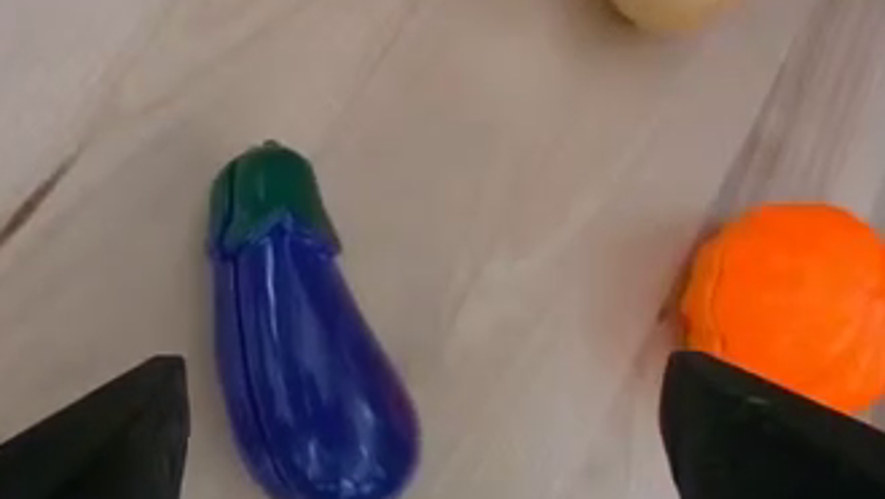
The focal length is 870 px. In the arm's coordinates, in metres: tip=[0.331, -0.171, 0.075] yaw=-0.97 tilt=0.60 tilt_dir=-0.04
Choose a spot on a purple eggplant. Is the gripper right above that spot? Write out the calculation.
Purple eggplant: at (304, 355)
Going straight down, the gripper lands at: (291, 381)
Error right in the picture ≈ 0.003 m
Error up in the picture ≈ 0.004 m
Picture right, in the arm's axes = (cos(yaw), sin(yaw)) = (cos(-0.97), sin(-0.97)) = (0.565, -0.825)
Picture up, in the arm's axes = (-sin(yaw), cos(yaw)) = (0.825, 0.565)
Move = error right × picture right + error up × picture up = 0.003 × (0.565, -0.825) + 0.004 × (0.825, 0.565) = (0.005, 0.000) m
New position = tip + move = (0.331, -0.171) + (0.005, 0.000) = (0.336, -0.171) m
Length of the move = √(0.005² + 0.000²) = 0.005 m
Lined up (within 0.02 m)? 0.005 < 0.02, so yes
